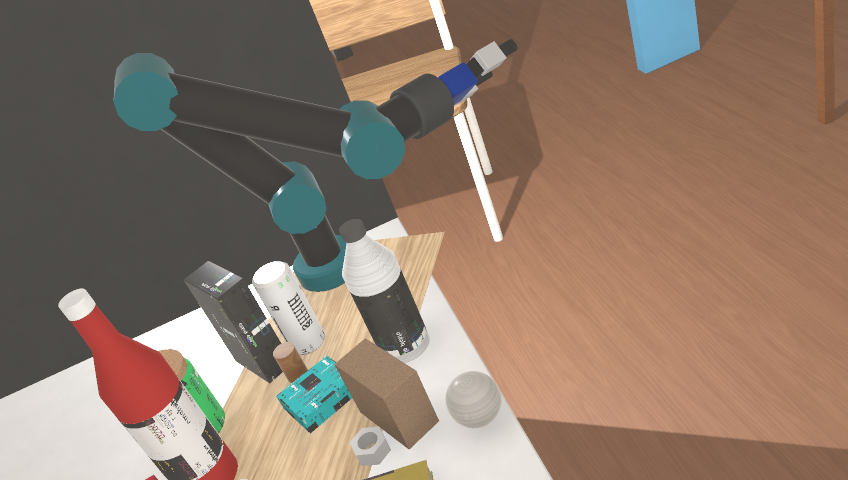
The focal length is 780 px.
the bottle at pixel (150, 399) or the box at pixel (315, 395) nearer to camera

bottle

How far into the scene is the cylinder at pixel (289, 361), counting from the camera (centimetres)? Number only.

101.8

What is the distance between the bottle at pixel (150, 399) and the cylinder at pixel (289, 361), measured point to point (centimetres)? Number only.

22.2

